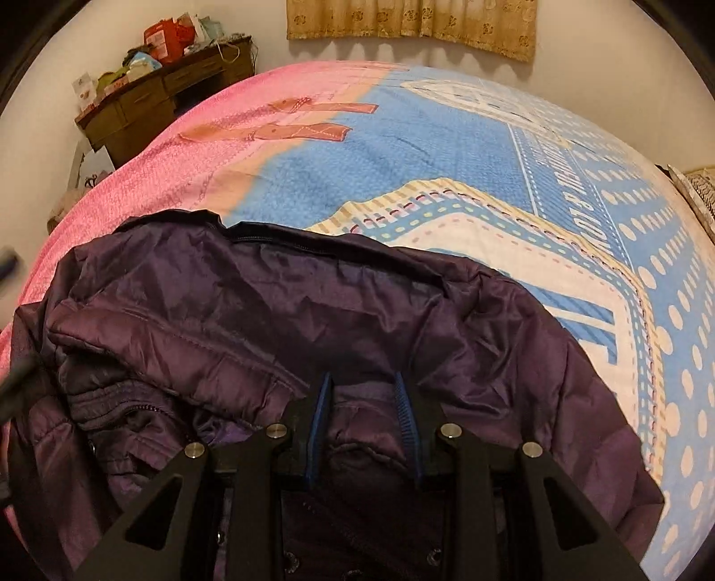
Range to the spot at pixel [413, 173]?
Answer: 0.220 meters
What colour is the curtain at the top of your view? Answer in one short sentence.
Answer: The curtain is golden yellow.
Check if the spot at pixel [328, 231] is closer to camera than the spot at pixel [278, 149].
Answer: yes
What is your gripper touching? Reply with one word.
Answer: Jacket
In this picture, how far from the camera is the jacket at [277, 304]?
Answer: 0.131 meters
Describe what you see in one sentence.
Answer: A dark purple jacket lies on a bed with a pink and blue patterned cover, with my gripper's fingers against it and a cluttered piece of wooden furniture in the background.
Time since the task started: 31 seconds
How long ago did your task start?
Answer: 31 seconds ago
